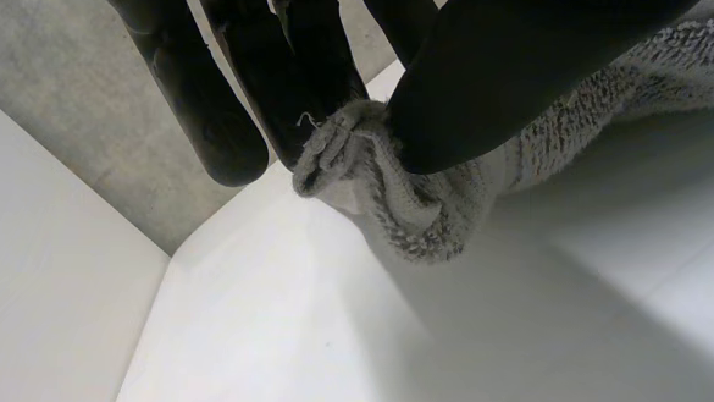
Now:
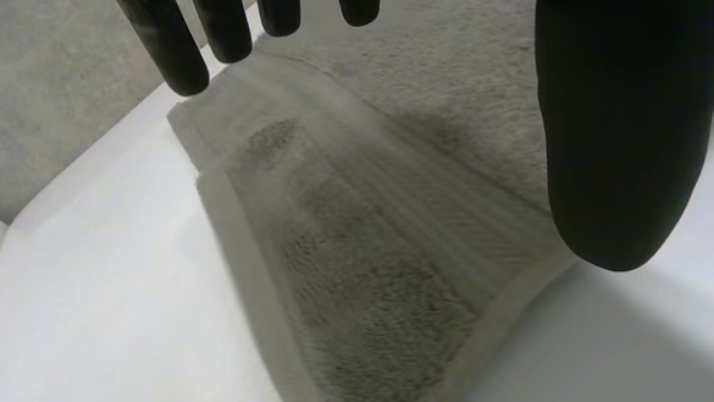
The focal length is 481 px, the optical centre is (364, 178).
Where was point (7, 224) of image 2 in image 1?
[170, 256]
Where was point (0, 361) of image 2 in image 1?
[159, 395]
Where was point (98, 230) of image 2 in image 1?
[249, 277]
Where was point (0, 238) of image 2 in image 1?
[163, 270]
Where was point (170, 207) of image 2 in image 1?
[320, 264]
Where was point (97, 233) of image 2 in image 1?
[248, 280]
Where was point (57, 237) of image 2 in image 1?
[212, 277]
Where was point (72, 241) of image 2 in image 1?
[225, 284]
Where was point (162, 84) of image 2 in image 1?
hidden
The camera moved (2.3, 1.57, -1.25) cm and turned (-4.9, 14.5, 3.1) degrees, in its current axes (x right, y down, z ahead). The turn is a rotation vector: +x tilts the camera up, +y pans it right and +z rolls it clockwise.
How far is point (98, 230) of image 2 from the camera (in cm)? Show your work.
Same point in image 1: (249, 277)
Lens distortion: small
Corrected for the turn = (249, 277) rotated by (4.9, -14.5, -3.1) degrees = (117, 252)
Shift in y = 252 - 230 = 22 px
Pixels from centre = 252 - 178 = 74 px
Depth = (focal length * move down - pixels from centre * move ahead) / shift = (481 * 1.57 - 74 * (-1.25)) / 22 = (755.17 - (-92.5)) / 22 = 847.67 / 22 = 38.5 cm
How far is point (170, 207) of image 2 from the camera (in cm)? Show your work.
Same point in image 1: (320, 264)
Lens distortion: small
Corrected for the turn = (320, 264) rotated by (4.9, -14.5, -3.1) degrees = (197, 231)
Shift in x = 197 - 170 = 27 px
Pixels from centre = 197 - 364 = -167 px
Depth = (focal length * move right - pixels from centre * move ahead) / shift = (481 * 2.3 - (-167) * (-1.25)) / 27 = (1106.3 - 208.75) / 27 = 897.55 / 27 = 33.2 cm
